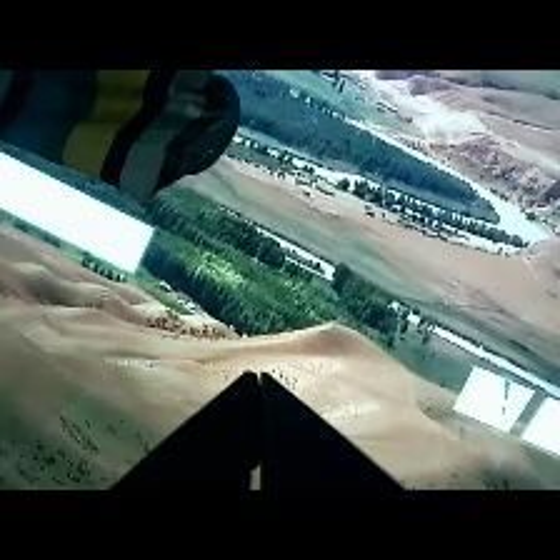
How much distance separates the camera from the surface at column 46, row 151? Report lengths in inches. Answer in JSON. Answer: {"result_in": 15.5}
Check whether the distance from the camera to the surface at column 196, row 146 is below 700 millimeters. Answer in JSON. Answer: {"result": true}
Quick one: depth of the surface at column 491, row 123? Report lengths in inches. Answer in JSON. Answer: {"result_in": 15.2}
